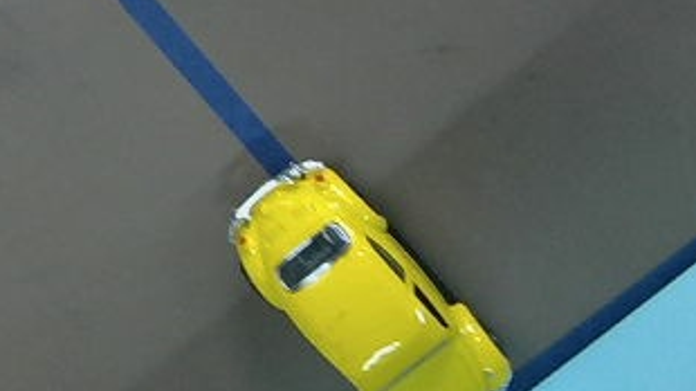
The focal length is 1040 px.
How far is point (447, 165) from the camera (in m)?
0.357
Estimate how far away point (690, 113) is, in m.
0.349
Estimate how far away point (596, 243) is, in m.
0.362
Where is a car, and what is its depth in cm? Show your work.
Pixel: (317, 250)
Endpoints: (317, 350), (415, 260)
Size in pixels = √((415 - 317)² + (350 - 260)²) = 133 px
True size ≈ 4.6 cm
Distance = focal length · true size / size in pixels = 1040 · 4.6 / 133 = 36.0 cm
